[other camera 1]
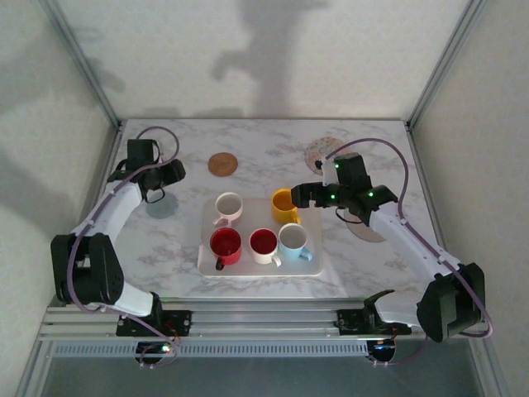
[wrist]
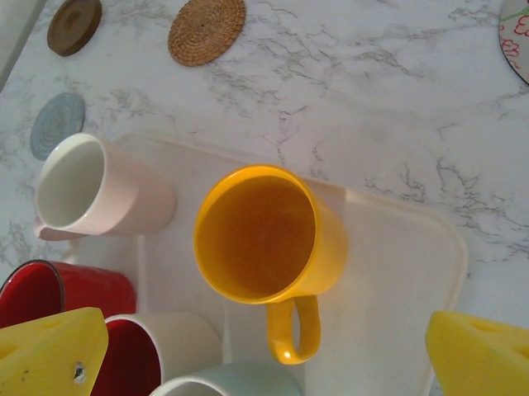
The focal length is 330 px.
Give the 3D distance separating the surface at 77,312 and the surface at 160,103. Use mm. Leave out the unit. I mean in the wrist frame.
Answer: 348
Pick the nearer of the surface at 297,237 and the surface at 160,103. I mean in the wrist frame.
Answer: surface at 297,237
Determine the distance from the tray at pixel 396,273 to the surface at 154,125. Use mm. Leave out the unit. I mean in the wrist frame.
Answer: 306
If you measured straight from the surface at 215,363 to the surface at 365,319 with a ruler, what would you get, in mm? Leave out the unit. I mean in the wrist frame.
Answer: 124
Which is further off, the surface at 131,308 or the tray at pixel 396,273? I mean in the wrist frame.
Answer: surface at 131,308
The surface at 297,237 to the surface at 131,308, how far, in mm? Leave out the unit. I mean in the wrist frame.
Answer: 182
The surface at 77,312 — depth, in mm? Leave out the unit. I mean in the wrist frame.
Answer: 85
